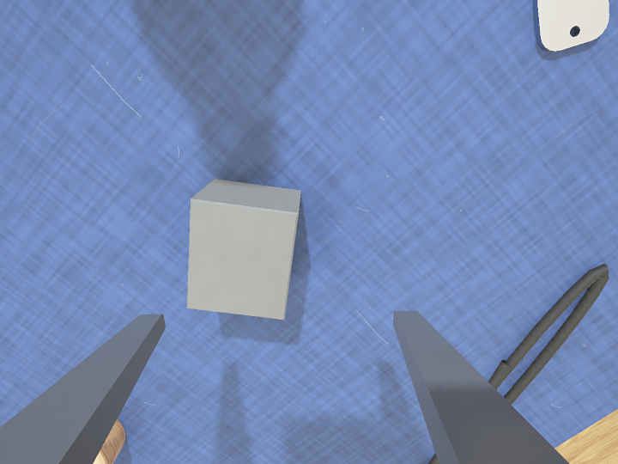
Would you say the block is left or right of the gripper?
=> Left
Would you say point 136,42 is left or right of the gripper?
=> Left
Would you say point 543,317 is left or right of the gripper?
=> Right
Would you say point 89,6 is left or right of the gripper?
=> Left
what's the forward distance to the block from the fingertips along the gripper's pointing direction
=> 3.0 centimeters
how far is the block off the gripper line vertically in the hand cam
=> Up by 1.1 centimeters
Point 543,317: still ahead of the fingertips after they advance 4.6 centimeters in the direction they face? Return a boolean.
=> True
